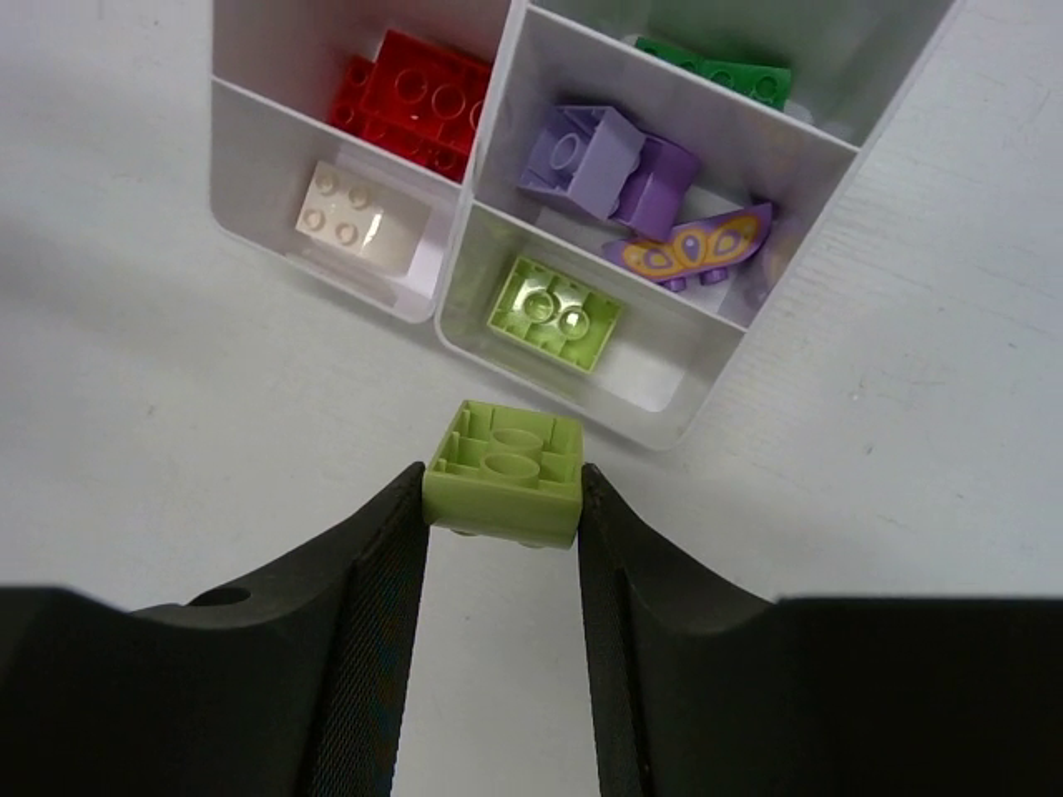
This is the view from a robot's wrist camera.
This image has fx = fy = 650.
Query: Mirror the photo across its vertical centre line. From the green lego seen at 766,83, which way is the lime-green lego seen at 548,311 now, left or right? Answer in JSON.
Result: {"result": "right"}
Query: After a horizontal mirror of the image, is the lime-green lego seen at 548,311 found to the right or left of the green lego seen at 766,83? Answer in JSON.
Result: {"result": "right"}
Query: Taking image rows numbered from the bottom, is the row of the lime-green lego seen at 548,311 minus the row of the green lego seen at 766,83 positive or negative? Answer in JSON.
Result: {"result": "negative"}
